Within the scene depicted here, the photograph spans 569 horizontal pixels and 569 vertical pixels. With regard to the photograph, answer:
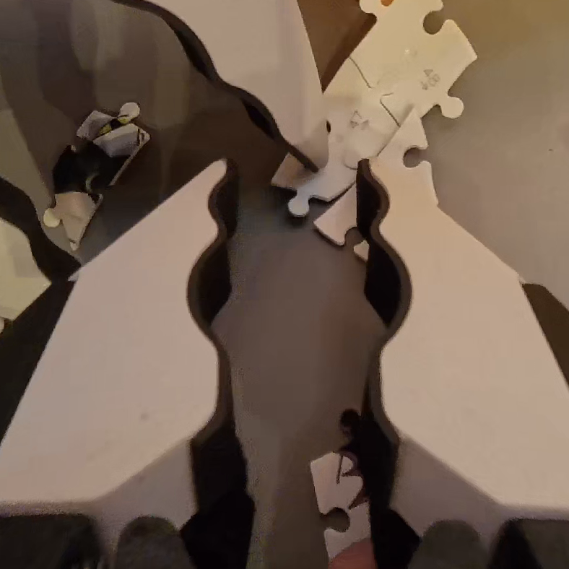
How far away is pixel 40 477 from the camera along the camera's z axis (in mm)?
69

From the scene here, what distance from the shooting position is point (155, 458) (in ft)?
0.230

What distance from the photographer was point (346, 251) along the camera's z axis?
15.3 cm

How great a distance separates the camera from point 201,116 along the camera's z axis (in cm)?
17.0

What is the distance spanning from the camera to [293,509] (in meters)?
0.147

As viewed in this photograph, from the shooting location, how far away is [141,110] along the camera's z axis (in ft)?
0.578

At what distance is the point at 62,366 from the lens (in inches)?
3.19
